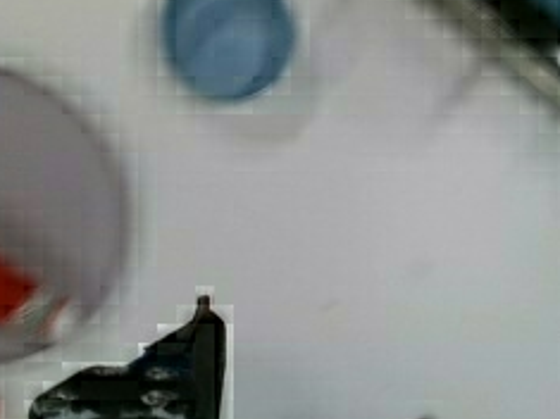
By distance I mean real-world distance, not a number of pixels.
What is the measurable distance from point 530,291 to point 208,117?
29.7 centimetres

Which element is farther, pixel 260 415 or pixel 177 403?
pixel 260 415

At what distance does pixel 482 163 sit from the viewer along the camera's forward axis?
0.605m

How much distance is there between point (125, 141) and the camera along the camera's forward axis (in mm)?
585

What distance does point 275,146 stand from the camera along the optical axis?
59.6cm

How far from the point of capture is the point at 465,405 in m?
0.606

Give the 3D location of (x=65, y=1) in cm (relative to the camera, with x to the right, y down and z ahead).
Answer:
(-17.1, -16.7, 58.1)

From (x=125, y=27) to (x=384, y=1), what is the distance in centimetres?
21.1

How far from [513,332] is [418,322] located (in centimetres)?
8.2

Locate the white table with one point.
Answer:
[358, 234]

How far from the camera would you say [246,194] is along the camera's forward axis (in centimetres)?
59.4

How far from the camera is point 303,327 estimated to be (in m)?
0.600

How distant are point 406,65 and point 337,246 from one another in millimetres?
158

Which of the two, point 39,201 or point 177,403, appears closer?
point 177,403

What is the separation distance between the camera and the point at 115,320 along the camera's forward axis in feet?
1.996

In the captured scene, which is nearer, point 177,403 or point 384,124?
point 177,403

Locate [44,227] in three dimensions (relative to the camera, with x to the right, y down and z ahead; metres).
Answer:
(-0.187, 0.014, 0.579)

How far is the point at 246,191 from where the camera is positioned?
0.594 meters
